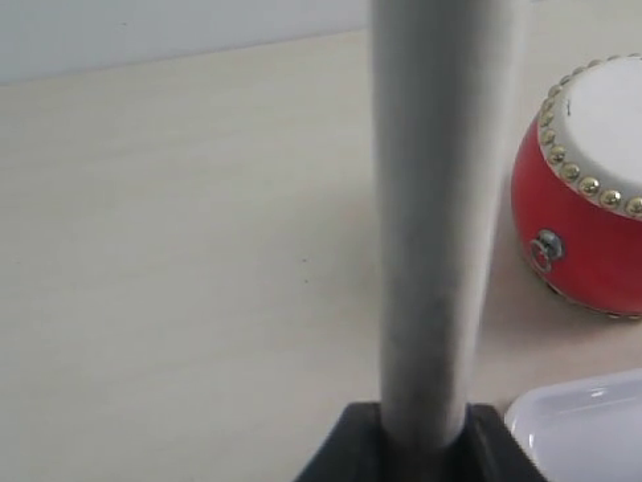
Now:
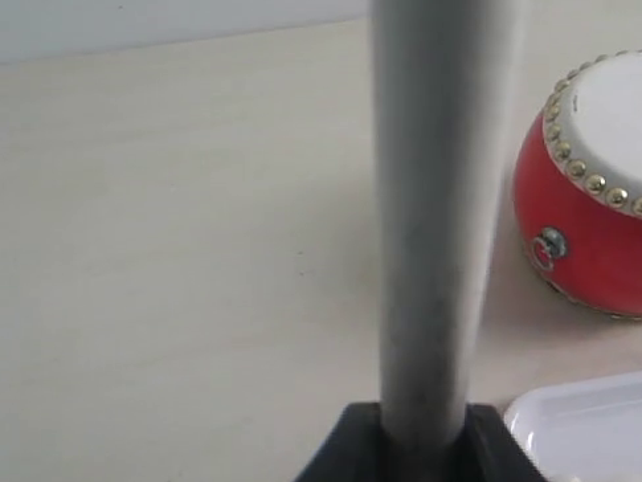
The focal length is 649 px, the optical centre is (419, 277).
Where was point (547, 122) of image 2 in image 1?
[541, 127]
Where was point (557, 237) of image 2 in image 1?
[554, 239]
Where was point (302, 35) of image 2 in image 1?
[300, 47]
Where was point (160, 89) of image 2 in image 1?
[162, 103]
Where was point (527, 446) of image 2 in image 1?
[528, 446]
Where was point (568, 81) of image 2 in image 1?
[561, 86]
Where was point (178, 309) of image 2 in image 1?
[183, 318]
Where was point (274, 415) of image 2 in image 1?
[280, 419]
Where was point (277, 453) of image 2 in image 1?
[283, 457]
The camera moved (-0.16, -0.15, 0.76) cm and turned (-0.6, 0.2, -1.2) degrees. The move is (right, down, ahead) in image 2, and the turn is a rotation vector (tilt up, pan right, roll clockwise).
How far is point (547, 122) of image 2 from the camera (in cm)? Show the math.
In image 1: (541, 127)
Lens distortion: small
Corrected for the turn = (541, 127) rotated by (0.6, -0.2, 1.2) degrees = (542, 122)
Shift in x = 542 - 547 = -5 px, too small to triangulate
Estimated depth: about 35.7 cm
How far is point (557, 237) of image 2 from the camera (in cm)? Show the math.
In image 1: (554, 239)
Lens distortion: small
Corrected for the turn = (554, 239) rotated by (0.6, -0.2, 1.2) degrees = (553, 235)
Shift in x = 553 - 557 = -4 px, too small to triangulate
Estimated depth: about 35.3 cm
